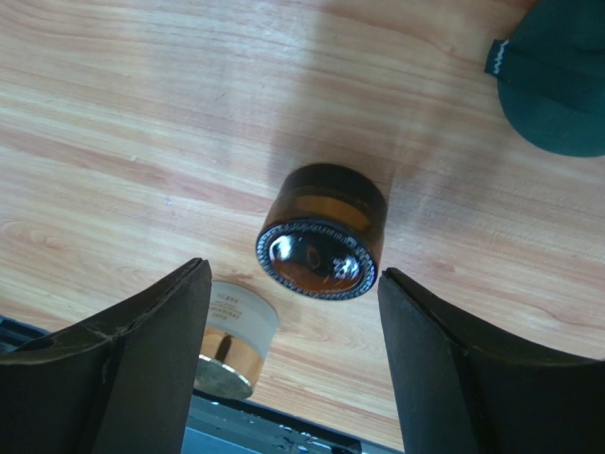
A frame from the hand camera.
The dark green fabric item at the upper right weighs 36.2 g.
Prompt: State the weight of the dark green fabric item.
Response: The dark green fabric item weighs 36.2 g.

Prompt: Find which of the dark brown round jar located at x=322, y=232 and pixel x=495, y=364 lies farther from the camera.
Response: dark brown round jar located at x=322, y=232

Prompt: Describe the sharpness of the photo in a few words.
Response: Slightly soft and grainy

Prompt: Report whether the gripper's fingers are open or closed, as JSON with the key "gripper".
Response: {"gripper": "open"}

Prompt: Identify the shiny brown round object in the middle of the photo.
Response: It is a small brown glass jar.

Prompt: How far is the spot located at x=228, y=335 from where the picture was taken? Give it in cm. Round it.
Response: 22

